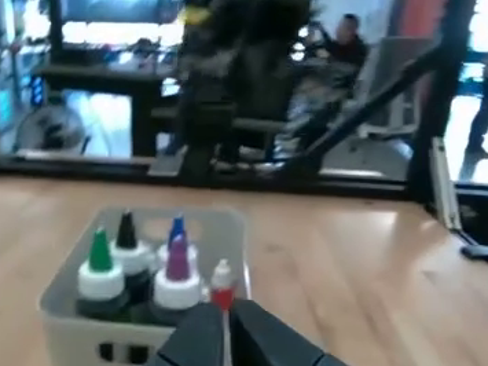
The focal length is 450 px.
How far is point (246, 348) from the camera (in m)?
0.09
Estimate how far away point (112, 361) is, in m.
0.27
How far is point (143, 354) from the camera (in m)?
0.27
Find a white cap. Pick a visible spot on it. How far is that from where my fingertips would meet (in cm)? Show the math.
Where the fingertips would meet: at (222, 311), depth: about 11.0 cm
White cap: at (99, 284), depth: about 26.7 cm
Ahead = object depth - fingertip depth = 26.7 - 11.0 = 15.7 cm
Right of the fingertips: about -5.9 cm
Down from the fingertips: about 1.1 cm
Straight-line distance = sqrt(ahead^2 + right^2 + down^2) = sqrt(15.7^2 + (-5.9)^2 + 1.1^2) = 16.8 cm
